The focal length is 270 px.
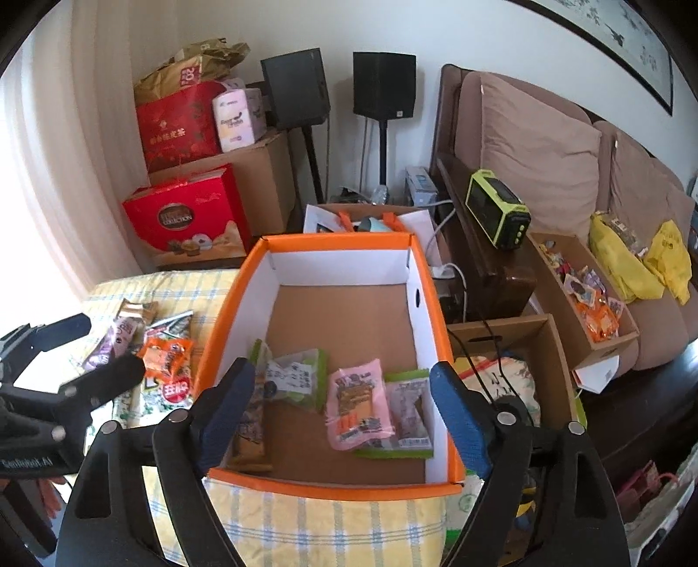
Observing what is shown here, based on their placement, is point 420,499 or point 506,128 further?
point 506,128

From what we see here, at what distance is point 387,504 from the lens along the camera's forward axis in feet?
0.531

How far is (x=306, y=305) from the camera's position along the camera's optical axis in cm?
31.2

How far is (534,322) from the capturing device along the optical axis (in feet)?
1.147

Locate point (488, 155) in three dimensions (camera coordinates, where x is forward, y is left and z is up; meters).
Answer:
(0.603, -0.411, 0.377)

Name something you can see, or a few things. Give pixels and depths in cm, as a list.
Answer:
- brown packet (252,432): 18.4 cm
- pink snack packet (356,404): 20.7 cm
- green-edged packet (408,415): 18.7 cm

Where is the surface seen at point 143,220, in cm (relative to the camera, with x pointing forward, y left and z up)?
(55.1, 52.5, 18.5)

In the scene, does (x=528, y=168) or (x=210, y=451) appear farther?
(x=528, y=168)

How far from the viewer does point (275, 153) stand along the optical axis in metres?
0.620

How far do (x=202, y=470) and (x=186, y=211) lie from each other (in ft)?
2.133

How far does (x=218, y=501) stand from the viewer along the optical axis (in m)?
0.160

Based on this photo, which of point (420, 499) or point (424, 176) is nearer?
point (420, 499)

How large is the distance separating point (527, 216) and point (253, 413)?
457 mm

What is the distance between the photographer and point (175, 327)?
28.3 centimetres

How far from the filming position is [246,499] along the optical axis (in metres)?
0.165

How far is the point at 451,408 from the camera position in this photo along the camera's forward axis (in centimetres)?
8.5

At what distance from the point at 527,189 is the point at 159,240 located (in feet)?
3.359

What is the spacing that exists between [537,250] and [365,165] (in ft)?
2.208
